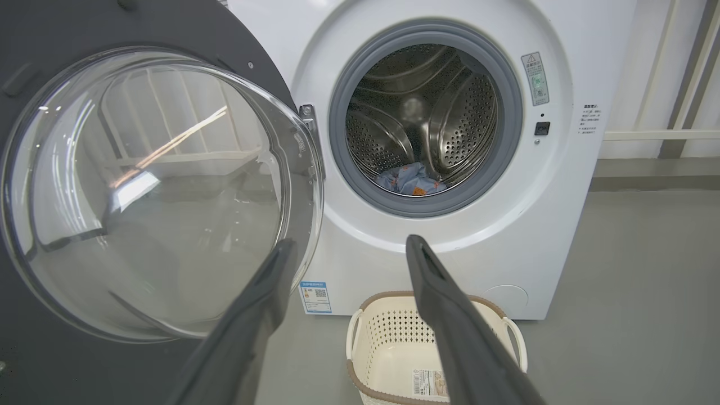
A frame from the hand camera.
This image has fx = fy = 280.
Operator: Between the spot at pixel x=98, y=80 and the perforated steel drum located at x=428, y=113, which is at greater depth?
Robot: the perforated steel drum located at x=428, y=113
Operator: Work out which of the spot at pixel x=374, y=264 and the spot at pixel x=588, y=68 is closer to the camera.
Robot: the spot at pixel x=588, y=68
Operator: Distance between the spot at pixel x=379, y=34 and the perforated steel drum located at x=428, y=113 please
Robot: ~15.1 in
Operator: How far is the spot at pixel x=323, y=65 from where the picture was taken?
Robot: ~16.8 in
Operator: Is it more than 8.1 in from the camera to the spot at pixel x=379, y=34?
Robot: yes
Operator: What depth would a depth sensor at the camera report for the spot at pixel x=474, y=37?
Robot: ~15.1 in
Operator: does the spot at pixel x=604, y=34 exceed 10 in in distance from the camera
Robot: yes
